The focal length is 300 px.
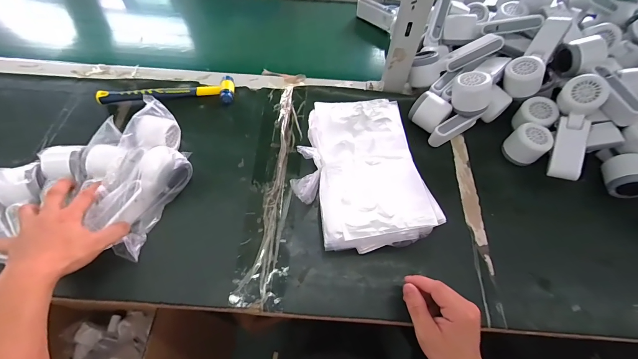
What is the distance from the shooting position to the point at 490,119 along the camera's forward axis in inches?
21.51

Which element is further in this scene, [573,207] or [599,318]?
[573,207]

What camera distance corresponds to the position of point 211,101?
0.570 meters

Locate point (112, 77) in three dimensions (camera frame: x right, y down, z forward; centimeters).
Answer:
(-41.5, -20.6, 60.4)

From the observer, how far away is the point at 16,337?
0.963 ft

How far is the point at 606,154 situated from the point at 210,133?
69.7 centimetres

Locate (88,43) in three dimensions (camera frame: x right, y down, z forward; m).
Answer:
(-1.334, -0.786, 1.738)

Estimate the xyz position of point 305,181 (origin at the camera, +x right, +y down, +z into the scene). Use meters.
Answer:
(-0.022, 0.003, 0.479)

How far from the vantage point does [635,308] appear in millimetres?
415

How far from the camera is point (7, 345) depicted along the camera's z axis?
0.946ft

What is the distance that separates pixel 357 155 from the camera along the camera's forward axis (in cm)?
44.7

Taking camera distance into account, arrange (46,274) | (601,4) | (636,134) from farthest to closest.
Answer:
(601,4) > (636,134) > (46,274)

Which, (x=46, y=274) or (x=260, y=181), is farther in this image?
(x=260, y=181)

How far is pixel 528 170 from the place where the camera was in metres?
0.513

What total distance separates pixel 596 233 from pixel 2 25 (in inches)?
97.78

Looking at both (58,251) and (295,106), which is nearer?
(58,251)

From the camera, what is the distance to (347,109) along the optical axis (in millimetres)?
498

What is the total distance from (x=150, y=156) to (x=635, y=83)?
2.486ft

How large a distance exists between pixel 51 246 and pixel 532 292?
0.618 metres

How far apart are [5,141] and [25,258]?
0.321m

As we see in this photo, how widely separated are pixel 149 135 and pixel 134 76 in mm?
232

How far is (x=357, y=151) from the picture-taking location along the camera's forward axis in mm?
452

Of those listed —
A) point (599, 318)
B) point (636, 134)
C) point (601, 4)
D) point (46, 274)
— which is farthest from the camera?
point (601, 4)
